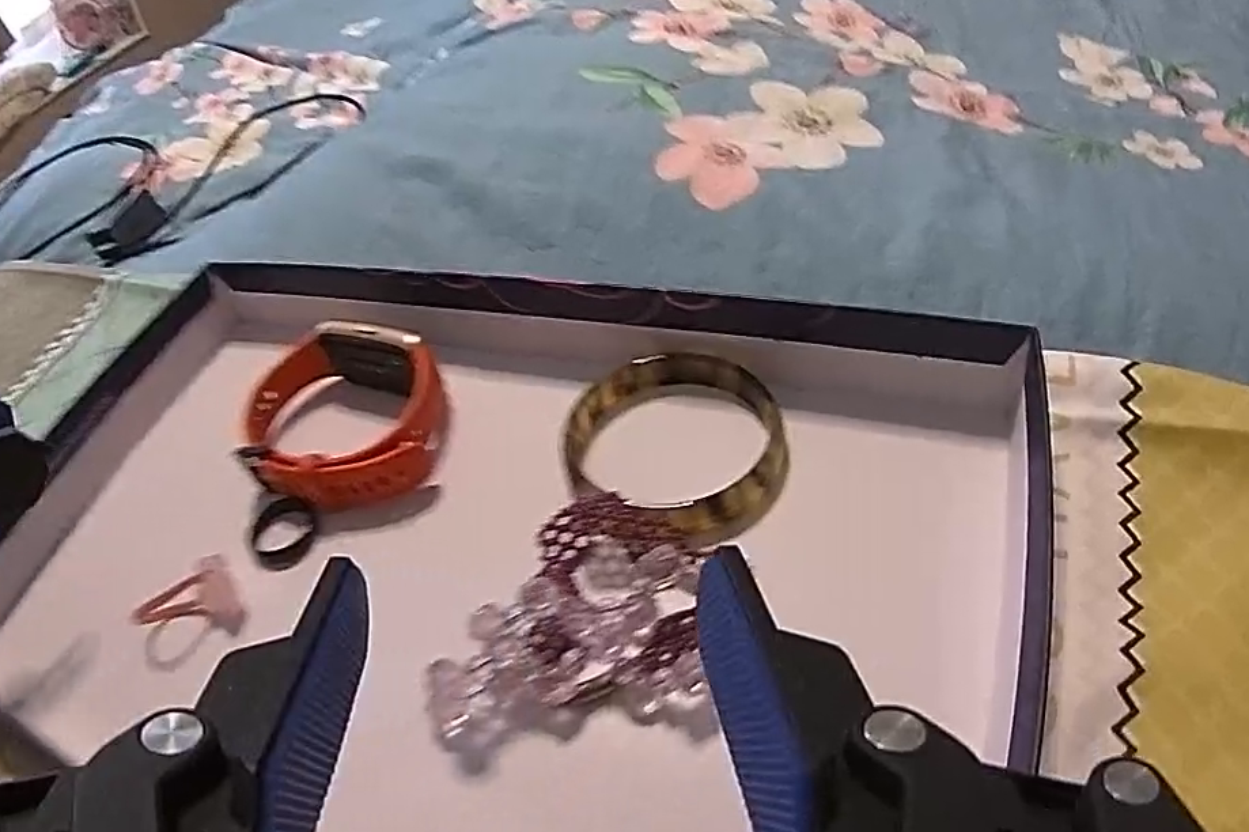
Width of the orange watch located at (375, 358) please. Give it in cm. 6.6 cm.
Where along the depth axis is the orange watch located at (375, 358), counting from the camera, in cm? 26.9 cm.
